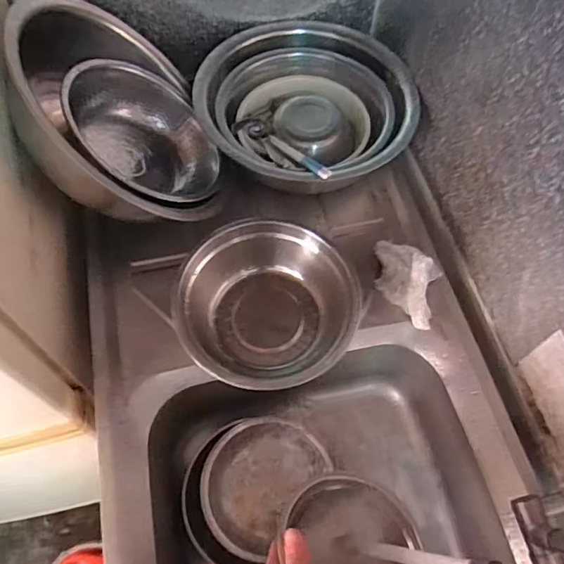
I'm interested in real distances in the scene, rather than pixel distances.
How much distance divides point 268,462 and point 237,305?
235 mm

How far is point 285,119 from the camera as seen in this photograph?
0.803m

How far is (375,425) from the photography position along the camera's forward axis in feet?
2.581

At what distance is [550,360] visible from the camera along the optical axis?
579 mm

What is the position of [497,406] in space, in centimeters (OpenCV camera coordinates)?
(27.5, 15.9, 63.9)

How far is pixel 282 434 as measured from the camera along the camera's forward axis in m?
0.742

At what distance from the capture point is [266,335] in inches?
27.39

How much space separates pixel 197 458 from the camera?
2.450ft

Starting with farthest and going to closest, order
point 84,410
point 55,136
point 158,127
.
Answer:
point 158,127, point 84,410, point 55,136

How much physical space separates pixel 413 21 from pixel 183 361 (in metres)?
0.617

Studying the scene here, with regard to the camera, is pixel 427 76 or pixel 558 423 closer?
pixel 558 423

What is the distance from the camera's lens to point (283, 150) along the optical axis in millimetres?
759

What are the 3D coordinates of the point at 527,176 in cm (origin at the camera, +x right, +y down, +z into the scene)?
(27.9, -12.1, 56.9)

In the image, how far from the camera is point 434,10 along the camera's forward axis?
69.9 centimetres

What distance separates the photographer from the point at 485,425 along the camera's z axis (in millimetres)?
639

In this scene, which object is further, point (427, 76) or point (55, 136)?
point (427, 76)

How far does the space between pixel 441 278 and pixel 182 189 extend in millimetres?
409

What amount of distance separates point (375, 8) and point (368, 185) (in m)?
0.328

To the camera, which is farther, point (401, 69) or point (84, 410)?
point (401, 69)

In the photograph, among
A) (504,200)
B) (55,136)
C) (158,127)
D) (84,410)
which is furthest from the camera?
(158,127)

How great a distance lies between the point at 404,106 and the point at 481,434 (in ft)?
1.610

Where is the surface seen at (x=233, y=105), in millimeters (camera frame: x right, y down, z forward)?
(-77, -276, 784)

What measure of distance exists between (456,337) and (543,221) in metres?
0.201
